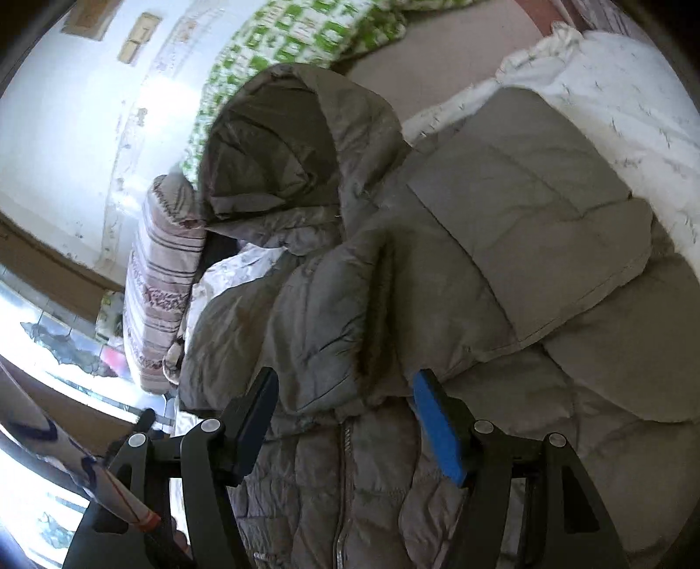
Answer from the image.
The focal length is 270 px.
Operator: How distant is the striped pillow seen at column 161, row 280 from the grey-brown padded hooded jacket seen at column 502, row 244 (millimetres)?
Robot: 744 mm
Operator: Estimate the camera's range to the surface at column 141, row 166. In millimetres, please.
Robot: 625 mm
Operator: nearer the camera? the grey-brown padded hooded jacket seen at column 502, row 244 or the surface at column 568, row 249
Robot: the surface at column 568, row 249
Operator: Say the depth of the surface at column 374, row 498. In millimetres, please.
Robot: 143 mm
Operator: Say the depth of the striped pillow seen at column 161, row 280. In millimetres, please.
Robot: 596 mm
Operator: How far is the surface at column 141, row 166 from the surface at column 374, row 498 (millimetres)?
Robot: 1043 mm
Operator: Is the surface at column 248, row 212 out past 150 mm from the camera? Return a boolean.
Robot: true
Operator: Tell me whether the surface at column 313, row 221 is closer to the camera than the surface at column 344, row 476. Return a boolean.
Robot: false
